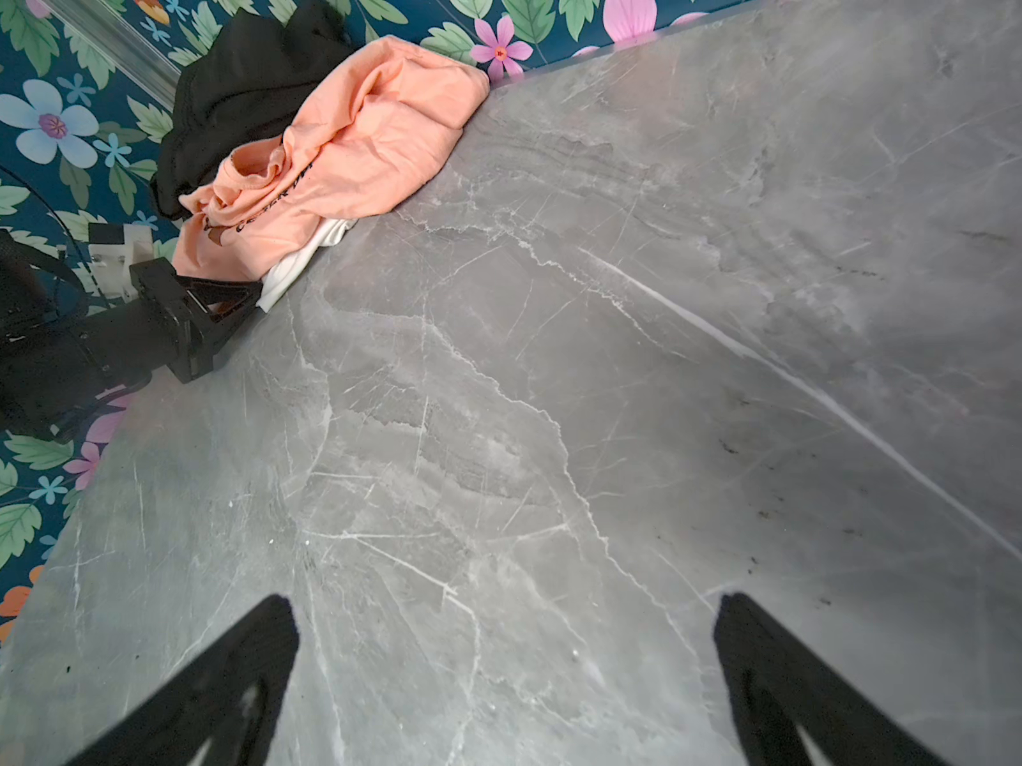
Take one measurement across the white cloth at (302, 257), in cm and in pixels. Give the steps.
True size ≈ 12.1 cm
Opposite edges: (256, 303), (341, 219)
Size in pixels = √((341 - 256)² + (303 - 219)²) = 120 px
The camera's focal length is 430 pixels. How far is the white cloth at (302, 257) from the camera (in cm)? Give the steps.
Distance = focal length · true size / size in pixels = 430 · 12.1 / 120 = 43.4 cm
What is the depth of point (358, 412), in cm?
32.4
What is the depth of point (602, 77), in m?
0.336
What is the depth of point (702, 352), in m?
0.219
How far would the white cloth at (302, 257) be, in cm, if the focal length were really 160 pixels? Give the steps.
Distance = focal length · true size / size in pixels = 160 · 12.1 / 120 = 16.1 cm
